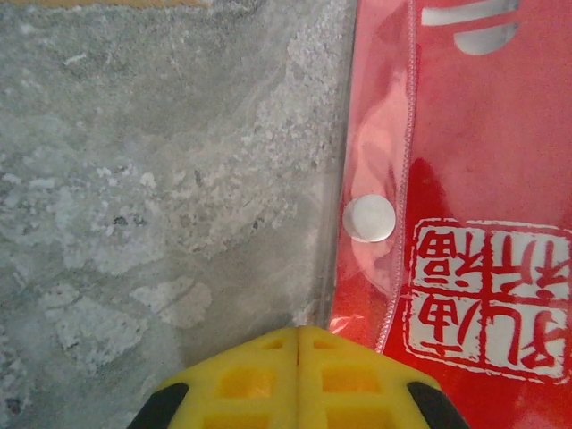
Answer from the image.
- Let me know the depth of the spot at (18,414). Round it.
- about 7 centimeters
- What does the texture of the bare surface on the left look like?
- It looks rough and worn, with pale, flaky patches scattered over grey.
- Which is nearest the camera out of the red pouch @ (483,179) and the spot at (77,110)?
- the spot at (77,110)
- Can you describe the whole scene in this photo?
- A shiny red plastic pouch or bag with white printing lies on the right side of a worn, mottled grey surface. It has a clear edge with a round metallic-looking button on it. Yellow gripper fingers reach in from the bottom of the view.
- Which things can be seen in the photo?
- A red plastic pouch or bag, a mottled grey surface and the gripper's yellow fingers are in view.
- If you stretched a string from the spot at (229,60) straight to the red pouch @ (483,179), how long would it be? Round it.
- about 7 centimeters
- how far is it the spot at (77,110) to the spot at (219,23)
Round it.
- about 4 centimeters
